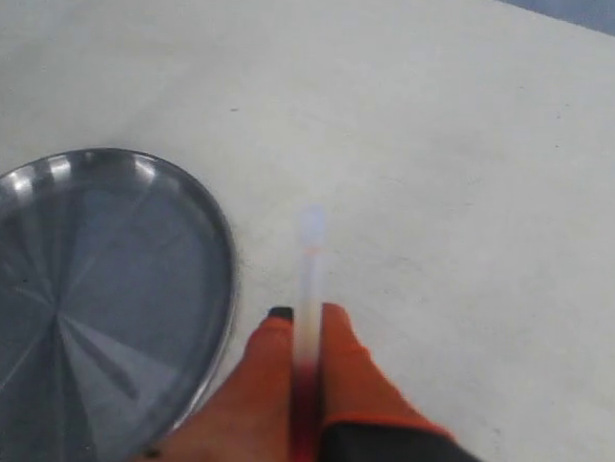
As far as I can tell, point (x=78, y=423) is 31.9cm from the camera.
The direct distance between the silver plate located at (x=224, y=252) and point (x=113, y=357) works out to 9.6cm.
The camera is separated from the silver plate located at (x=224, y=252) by 35.8cm.
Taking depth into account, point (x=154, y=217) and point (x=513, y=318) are 25.5cm apart.
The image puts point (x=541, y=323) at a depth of 31.2cm.
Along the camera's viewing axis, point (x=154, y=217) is 38.6cm out.
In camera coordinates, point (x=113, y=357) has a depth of 33.8cm.
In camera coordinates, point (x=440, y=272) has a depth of 33.7cm.
